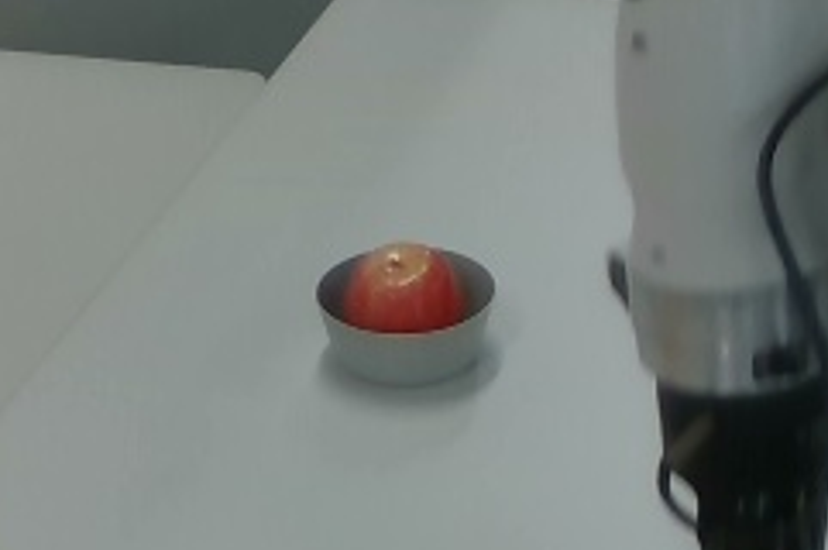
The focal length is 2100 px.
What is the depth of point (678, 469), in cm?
91.6
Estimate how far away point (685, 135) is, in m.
0.811
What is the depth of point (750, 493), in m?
0.898
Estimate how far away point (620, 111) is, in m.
0.839
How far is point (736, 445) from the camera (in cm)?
88.6
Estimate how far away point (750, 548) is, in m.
0.919
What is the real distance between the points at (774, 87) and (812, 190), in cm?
5.4
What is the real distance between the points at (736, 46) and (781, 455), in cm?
18.4
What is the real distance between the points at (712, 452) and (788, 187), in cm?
12.5
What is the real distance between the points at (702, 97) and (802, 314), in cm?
10.5
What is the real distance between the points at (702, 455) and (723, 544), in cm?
4.2
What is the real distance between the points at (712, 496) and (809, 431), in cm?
4.9
